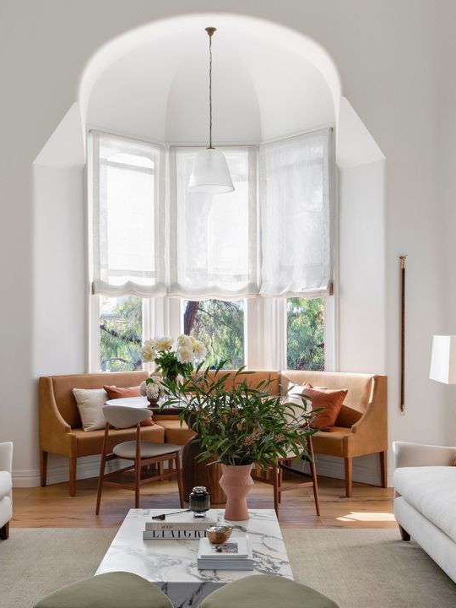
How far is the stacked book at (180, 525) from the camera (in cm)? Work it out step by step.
Edge pixels: (144, 522), (217, 522)
Actual span ~ 31.2 cm
Apparent span = 217 - 144 = 73 px
Focal length ~ 700 px
Depth = focal length * actual span / apparent span = 700 * 31.2 / 73 = 299.2 cm
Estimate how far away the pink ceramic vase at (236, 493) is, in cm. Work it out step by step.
Edge pixels: (236, 465), (236, 521)
Actual span ~ 25.1 cm
Apparent span = 521 - 465 = 56 px
Depth = focal length * actual span / apparent span = 700 * 25.1 / 56 = 313.8 cm
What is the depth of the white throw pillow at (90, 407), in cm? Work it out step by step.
Edge pixels: (90, 388), (90, 431)
Actual span ~ 33.2 cm
Apparent span = 431 - 388 = 43 px
Depth = focal length * actual span / apparent span = 700 * 33.2 / 43 = 540.5 cm
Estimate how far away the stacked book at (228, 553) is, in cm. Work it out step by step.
Edge pixels: (197, 553), (252, 553)
Actual span ~ 20.4 cm
Apparent span = 252 - 197 = 55 px
Depth = focal length * actual span / apparent span = 700 * 20.4 / 55 = 259.6 cm
